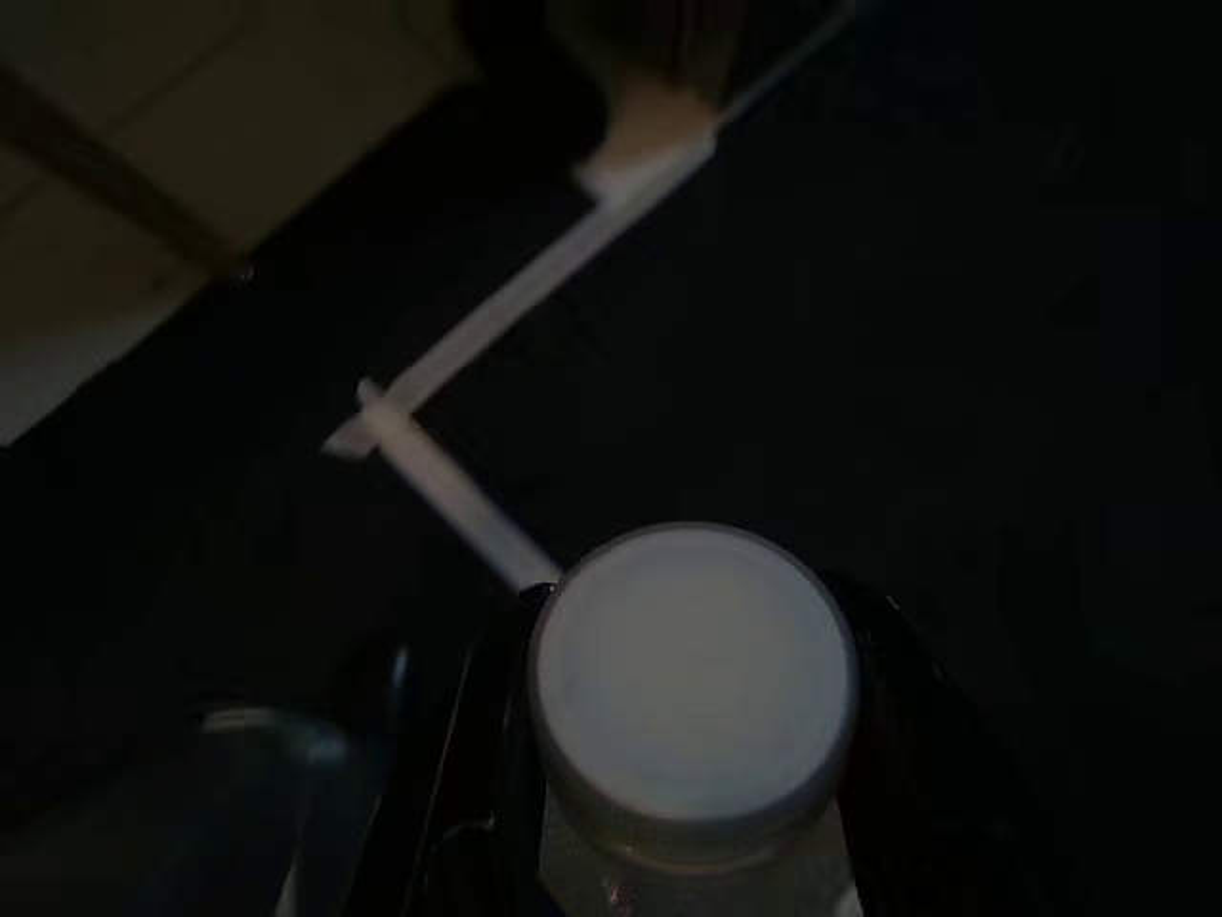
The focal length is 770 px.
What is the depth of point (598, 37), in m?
0.766
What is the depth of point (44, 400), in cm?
66.3
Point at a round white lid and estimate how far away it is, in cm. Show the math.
Location: (694, 650)
Edges: (535, 673), (854, 673)
Apparent span = 854 - 535 = 319 px
True span ≈ 3.1 cm
Distance from the camera = focal length × true span / apparent span = 770 × 3.1 / 319 = 7.5 cm
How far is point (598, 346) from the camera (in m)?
0.693
